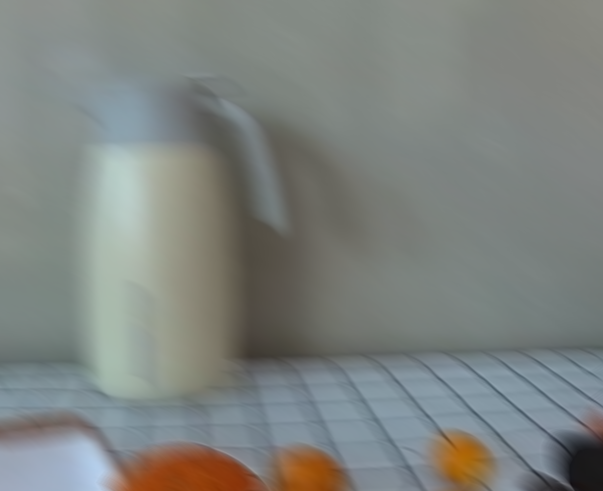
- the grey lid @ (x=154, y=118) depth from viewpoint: 495 mm
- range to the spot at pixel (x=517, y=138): 698 mm
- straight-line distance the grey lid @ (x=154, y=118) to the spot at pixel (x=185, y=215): 84 mm
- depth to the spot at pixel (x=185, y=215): 505 mm
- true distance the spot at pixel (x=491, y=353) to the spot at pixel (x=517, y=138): 252 mm
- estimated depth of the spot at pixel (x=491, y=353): 719 mm
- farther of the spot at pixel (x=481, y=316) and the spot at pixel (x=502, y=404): the spot at pixel (x=481, y=316)
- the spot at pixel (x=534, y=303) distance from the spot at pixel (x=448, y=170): 190 mm
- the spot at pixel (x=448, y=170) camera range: 686 mm
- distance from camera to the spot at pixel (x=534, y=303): 722 mm
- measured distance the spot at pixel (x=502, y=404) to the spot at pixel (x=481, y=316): 178 mm
